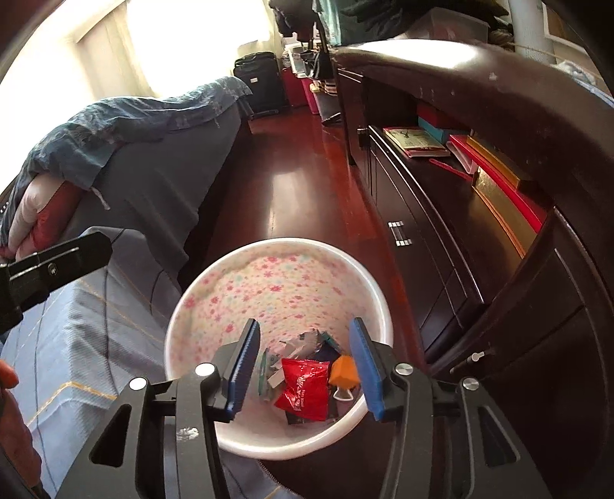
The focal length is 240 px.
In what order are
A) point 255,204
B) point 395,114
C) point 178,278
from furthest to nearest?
point 255,204
point 178,278
point 395,114

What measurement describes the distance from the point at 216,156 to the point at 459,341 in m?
1.215

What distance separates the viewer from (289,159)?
4.316 feet

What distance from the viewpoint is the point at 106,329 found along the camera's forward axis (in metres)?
0.206

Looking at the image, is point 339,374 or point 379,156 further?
point 379,156

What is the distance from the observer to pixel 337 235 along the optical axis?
0.848 m

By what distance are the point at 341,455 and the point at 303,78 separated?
2369mm

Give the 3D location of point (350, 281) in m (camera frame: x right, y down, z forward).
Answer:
(0.048, 0.017, 0.236)

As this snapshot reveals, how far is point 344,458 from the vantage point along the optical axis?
15.81 inches

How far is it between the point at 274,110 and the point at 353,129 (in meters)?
1.688

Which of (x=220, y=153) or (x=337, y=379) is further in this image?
(x=220, y=153)

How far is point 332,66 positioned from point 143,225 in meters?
1.315

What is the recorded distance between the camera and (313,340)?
1.267 ft

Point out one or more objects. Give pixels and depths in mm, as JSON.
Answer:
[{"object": "red snack wrapper", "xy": [303, 388], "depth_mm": 312}, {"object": "orange block", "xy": [344, 371], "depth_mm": 297}, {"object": "dark wooden dresser", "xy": [480, 230], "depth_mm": 292}]

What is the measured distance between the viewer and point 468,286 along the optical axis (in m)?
0.256

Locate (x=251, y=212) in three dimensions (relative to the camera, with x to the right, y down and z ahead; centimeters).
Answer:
(-23.5, -23.4, 103.6)

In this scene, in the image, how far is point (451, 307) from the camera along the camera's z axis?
304mm

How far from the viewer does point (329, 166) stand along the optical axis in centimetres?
117.7
